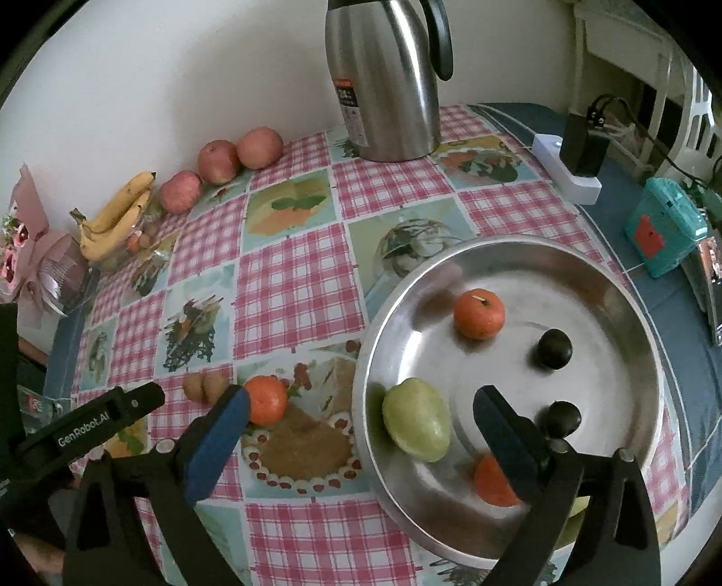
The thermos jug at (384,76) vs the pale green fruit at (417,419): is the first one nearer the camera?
no
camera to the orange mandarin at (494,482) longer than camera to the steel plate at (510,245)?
no
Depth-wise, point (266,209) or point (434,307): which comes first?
point (434,307)
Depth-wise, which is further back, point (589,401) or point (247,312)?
point (247,312)
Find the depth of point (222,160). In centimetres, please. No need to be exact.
35 cm
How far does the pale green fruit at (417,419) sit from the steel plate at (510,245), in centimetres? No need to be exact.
14 cm
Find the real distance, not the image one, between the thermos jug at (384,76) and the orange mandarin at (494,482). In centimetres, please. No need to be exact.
36 cm
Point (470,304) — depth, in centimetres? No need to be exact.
17 cm
